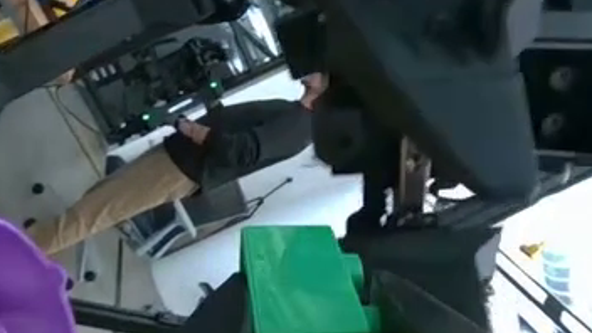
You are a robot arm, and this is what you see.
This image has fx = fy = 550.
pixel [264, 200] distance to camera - 473 cm
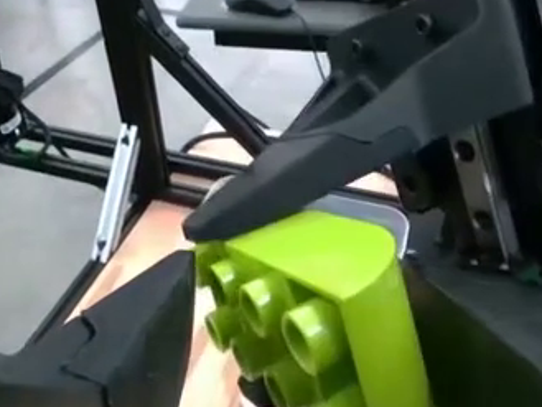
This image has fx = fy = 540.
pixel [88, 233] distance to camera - 171 cm
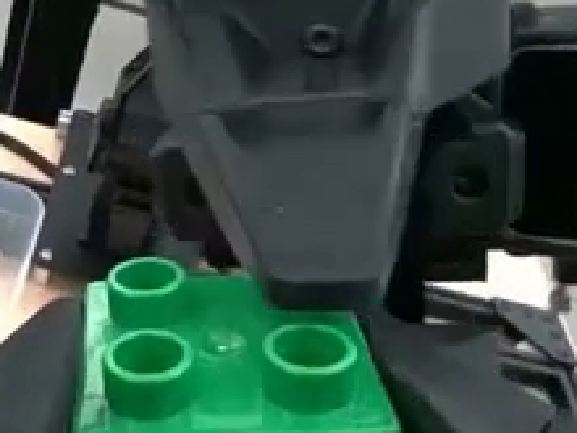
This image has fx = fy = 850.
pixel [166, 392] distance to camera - 8 cm
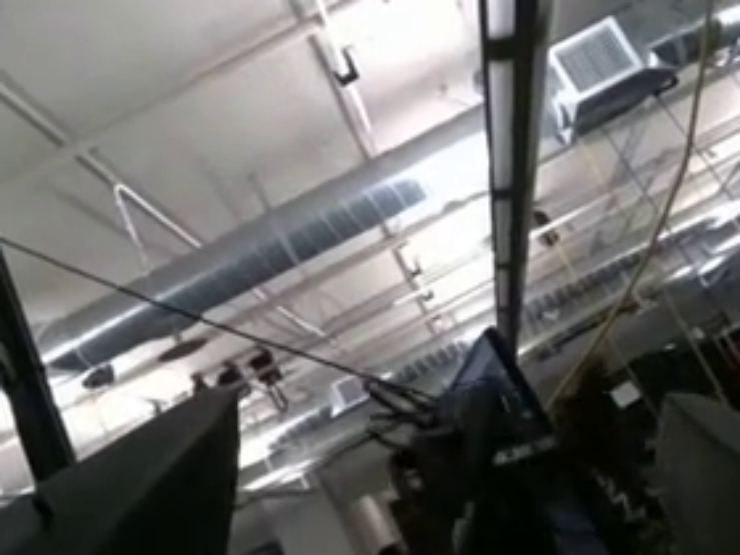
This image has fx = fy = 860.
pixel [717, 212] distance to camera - 520 cm
